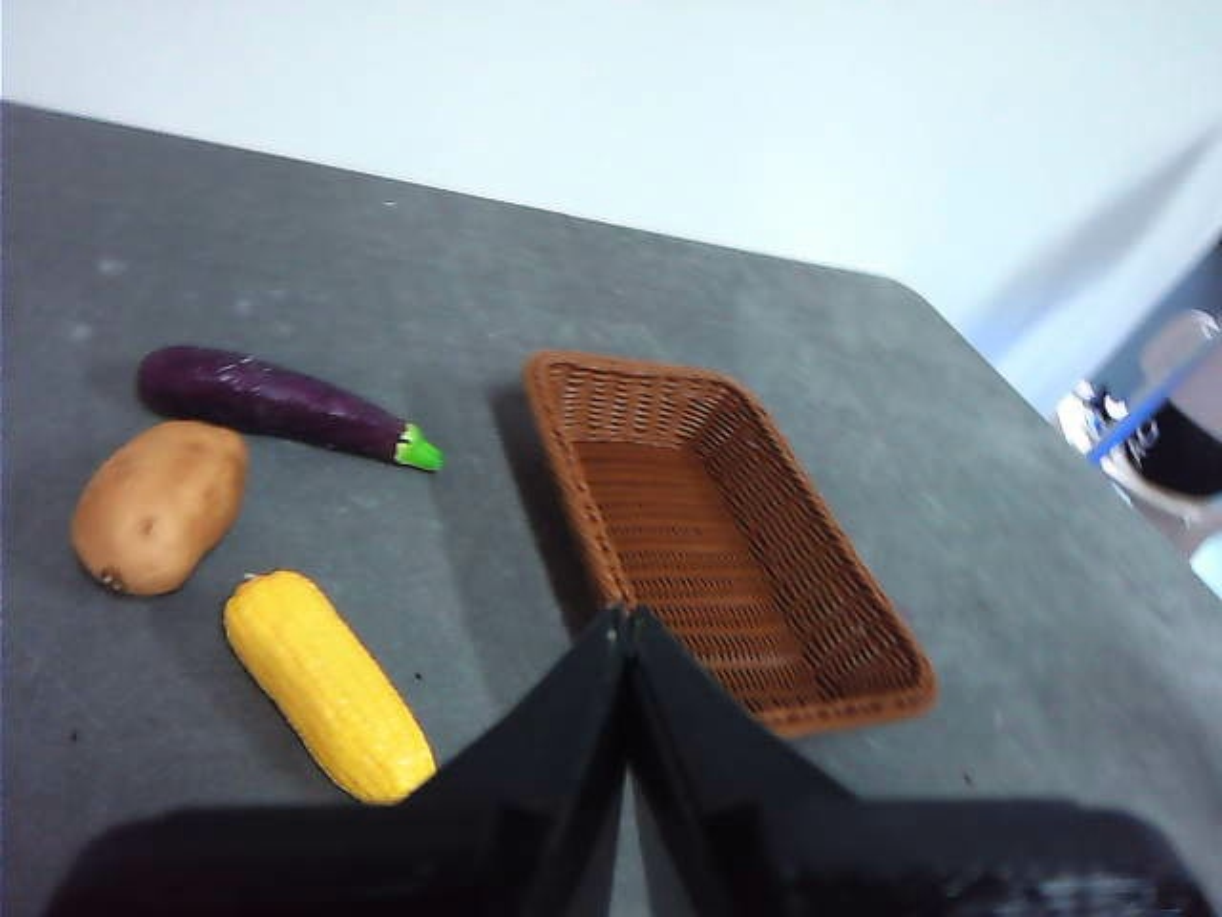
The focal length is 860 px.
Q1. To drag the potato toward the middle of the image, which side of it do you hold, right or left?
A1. right

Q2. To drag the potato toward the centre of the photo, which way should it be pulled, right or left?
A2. right

